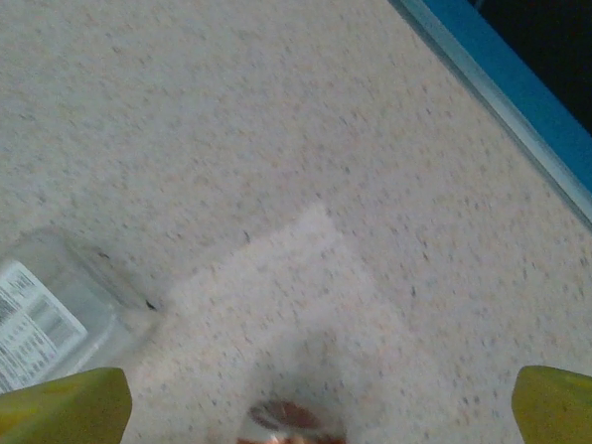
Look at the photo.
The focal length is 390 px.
Moving sideways at a steady speed, the blue rail near x=512, y=109 would exit the picture slowest by heading which way, right or left? Left
If the rule is 'grab the white-labelled bottle near x=45, y=318 unless it is farther from the camera than the blue rail near x=512, y=109', should the white-labelled bottle near x=45, y=318 be grabbed? Yes
Which side of the blue rail near x=512, y=109, right or left, should a spoon go if it must sit between the blue rail near x=512, y=109 and the white-labelled bottle near x=45, y=318 in the picture? Left
In a left-right flipped copy of this image, is the white-labelled bottle near x=45, y=318 to the right or left of the gripper? Right
